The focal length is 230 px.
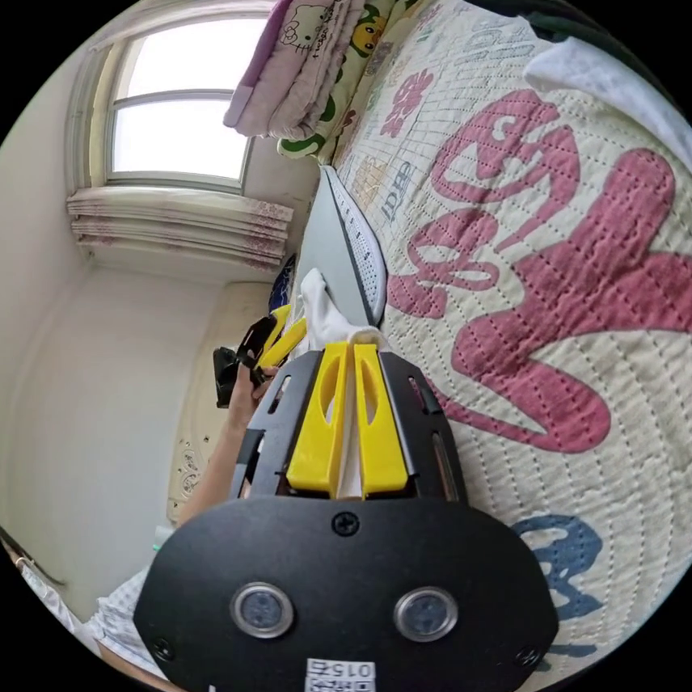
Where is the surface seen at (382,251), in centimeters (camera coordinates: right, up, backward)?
(4.3, 11.1, -25.5)

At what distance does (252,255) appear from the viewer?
74.92 inches

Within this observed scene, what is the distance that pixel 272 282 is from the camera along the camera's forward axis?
2276 millimetres

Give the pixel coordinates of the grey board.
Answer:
(329, 246)

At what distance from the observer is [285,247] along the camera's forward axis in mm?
1938

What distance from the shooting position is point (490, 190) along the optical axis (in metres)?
0.11

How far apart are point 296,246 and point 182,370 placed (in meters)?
1.47

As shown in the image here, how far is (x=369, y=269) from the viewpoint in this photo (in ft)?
0.88

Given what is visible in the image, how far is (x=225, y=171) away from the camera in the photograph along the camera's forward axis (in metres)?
1.53

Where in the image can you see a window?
(179,125)

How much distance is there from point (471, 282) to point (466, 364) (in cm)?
5.3

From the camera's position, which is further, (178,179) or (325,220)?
(178,179)

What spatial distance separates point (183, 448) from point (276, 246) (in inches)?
70.38

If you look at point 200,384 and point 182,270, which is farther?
point 182,270

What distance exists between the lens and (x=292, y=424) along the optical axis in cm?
7.5

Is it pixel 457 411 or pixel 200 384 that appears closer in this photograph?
pixel 457 411

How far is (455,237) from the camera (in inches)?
5.83

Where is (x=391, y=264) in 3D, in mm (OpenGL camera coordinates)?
(48, 85, -229)

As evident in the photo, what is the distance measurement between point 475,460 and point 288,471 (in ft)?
0.36
